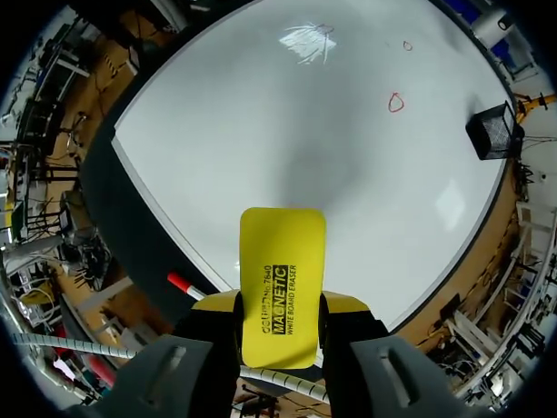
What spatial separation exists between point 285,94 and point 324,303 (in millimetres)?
229

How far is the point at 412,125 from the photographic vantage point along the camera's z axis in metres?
0.200

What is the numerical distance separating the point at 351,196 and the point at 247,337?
0.185 meters

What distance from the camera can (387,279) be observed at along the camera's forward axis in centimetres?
22.2

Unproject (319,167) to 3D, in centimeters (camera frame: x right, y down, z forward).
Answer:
(4.7, -4.8, 21.6)

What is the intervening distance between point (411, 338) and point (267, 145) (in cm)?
42.2

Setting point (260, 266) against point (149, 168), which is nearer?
point (260, 266)

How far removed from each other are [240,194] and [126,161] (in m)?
0.212

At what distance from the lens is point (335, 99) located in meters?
0.206

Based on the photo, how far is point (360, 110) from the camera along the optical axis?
8.08 inches

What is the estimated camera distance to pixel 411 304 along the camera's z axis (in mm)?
223

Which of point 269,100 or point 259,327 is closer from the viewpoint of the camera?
point 259,327

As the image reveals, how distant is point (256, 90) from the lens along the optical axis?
212 millimetres

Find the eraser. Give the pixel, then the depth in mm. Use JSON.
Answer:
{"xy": [283, 289], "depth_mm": 95}

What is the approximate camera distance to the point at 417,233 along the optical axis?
0.213 metres

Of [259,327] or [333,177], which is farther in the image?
[333,177]

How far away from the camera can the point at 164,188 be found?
232 millimetres

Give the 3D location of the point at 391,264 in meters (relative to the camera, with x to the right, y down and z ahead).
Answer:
(0.152, 0.076, 0.220)
